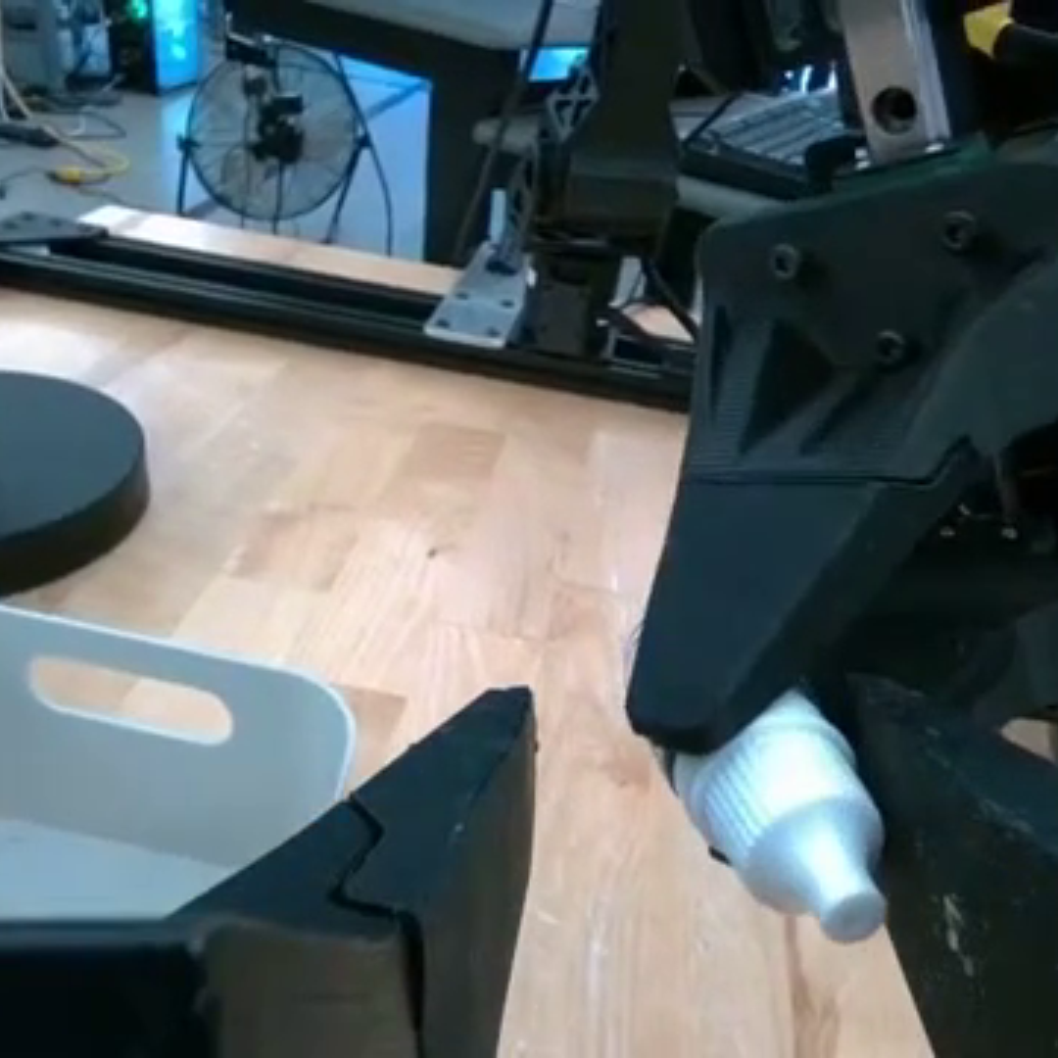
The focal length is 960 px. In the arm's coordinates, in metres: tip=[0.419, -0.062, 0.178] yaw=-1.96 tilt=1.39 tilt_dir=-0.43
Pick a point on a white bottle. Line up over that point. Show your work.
White bottle: at (783, 815)
Spot straight below the gripper: (680, 706)
Error right in the image: about 0.009 m
Error up in the image: about -0.018 m
Image right, in the arm's axes = (cos(yaw), sin(yaw)) = (cos(-1.96), sin(-1.96)) = (-0.379, -0.925)
Image up, in the arm's axes = (-sin(yaw), cos(yaw)) = (0.925, -0.379)
Move = error right * image right + error up * image up = 0.009 * (-0.379, -0.925) + (-0.018) * (0.925, -0.379) = (-0.020, -0.002) m
Goal = tip + move = (0.419, -0.062) + (-0.020, -0.002) = (0.399, -0.064) m
Length of the move = sqrt((-0.020)^2 + (-0.002)^2) = 0.02010 m
Lined up to begin with (within 0.02 m)? 0.02010 >= 0.02, so no
